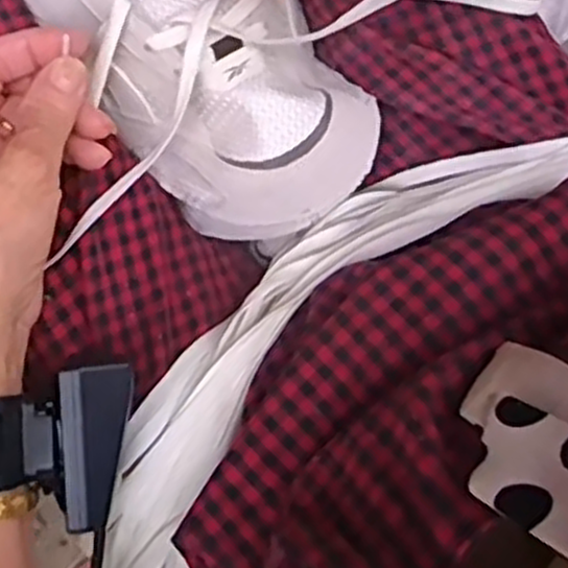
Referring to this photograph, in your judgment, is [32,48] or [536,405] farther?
[32,48]

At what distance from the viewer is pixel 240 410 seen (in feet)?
1.21

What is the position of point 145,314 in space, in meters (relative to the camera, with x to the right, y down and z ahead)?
(-0.066, 0.014, 0.392)

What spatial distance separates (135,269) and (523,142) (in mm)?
202

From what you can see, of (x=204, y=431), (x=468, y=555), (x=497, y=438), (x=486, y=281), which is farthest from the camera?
(x=204, y=431)

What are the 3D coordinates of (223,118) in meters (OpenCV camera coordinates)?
(-0.029, -0.080, 0.389)

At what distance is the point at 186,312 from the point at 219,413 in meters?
0.06

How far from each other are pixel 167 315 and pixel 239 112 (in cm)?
10.4

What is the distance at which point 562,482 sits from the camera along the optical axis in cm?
22.5

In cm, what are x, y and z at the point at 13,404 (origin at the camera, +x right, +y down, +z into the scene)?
(-10.8, 4.8, 32.8)

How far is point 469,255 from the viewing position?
333 millimetres

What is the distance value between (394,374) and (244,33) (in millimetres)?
177

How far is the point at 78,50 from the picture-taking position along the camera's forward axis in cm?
34.6

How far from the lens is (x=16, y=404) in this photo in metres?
0.33

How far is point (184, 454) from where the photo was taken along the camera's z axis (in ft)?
1.23

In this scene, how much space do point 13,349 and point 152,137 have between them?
13.9cm

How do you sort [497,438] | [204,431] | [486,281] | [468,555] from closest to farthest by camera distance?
1. [468,555]
2. [497,438]
3. [486,281]
4. [204,431]

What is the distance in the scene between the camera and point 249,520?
33.3 cm

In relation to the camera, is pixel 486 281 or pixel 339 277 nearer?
pixel 486 281

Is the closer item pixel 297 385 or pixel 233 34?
pixel 297 385

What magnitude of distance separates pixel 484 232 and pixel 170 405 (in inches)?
6.36

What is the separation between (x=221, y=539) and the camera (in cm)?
33.0

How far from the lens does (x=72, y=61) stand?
34.3 cm
